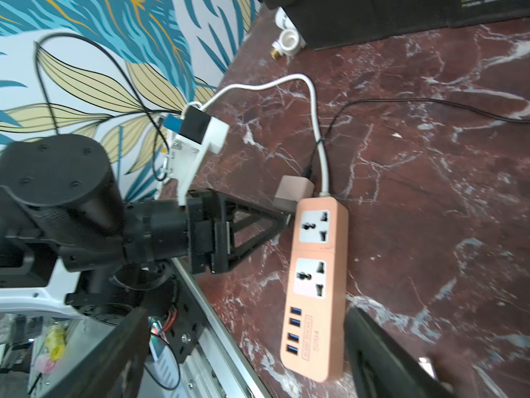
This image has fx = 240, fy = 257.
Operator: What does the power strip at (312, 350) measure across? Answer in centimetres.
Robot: 5.6 centimetres
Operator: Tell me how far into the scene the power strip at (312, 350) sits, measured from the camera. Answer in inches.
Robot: 8.6 inches
